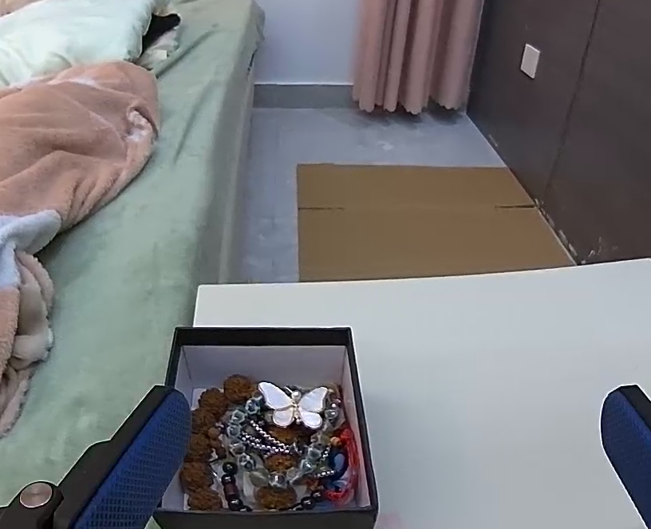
Point (24, 198) appears at a camera distance of 15.2 inches.
The camera sees the green sheet located at (151, 187) at a depth of 20.2 inches.
From the lens, point (69, 315) is about 14.0 inches away.
The small black box located at (270, 526) sits 7.9 inches from the camera.
The estimated distance from point (69, 315) to point (265, 108) is 61.0 inches.
Point (293, 334) sits 11.1 inches from the camera.
In this image, the depth of the white table located at (510, 410) is roughly 12.0 inches.
